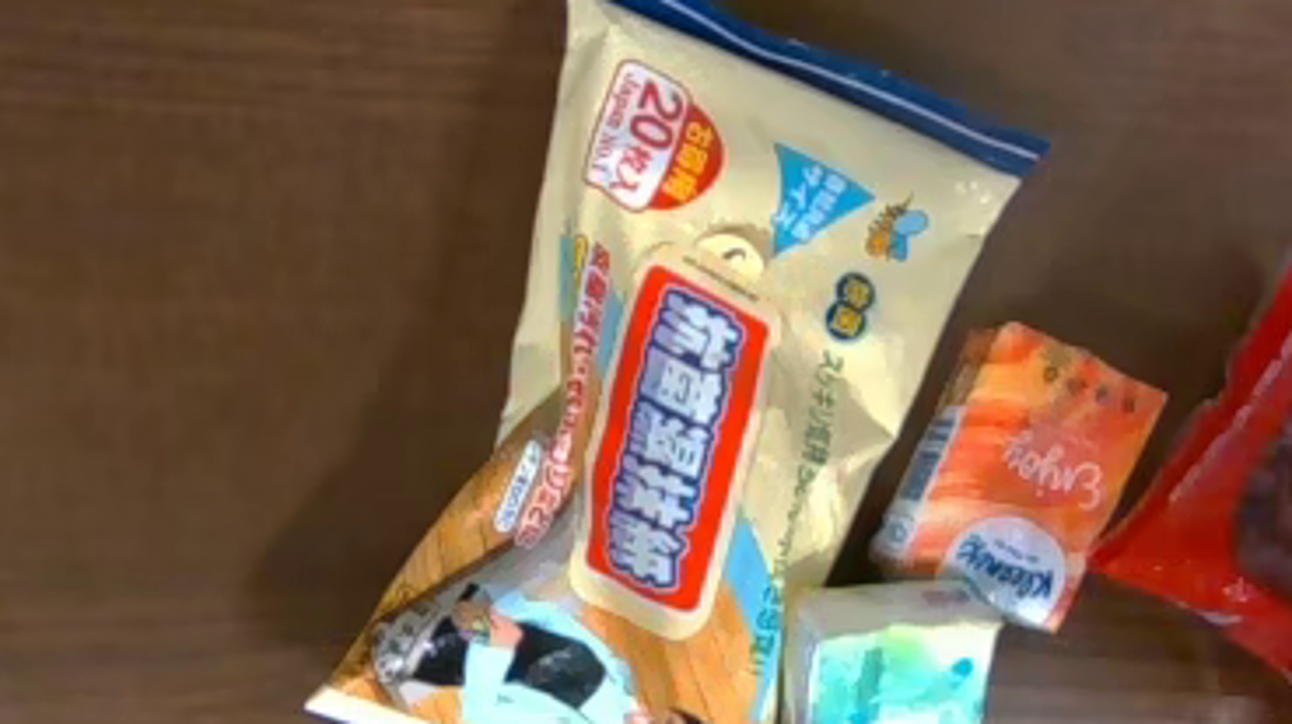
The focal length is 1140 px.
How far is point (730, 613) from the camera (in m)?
0.30
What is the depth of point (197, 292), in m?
0.32
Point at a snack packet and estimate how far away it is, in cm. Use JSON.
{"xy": [775, 197], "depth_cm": 30.2}
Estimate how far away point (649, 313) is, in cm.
29.8
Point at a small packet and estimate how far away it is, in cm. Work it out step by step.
Position in the image: (1038, 428)
Opposite edges: (969, 578), (1076, 346)
Size in the image = sqrt((1076 - 969)^2 + (578 - 346)^2) = 255 px
Real size: about 7.1 cm
Depth = focal length * real size / size in the image = 1140 * 7.1 / 255 = 31.7 cm
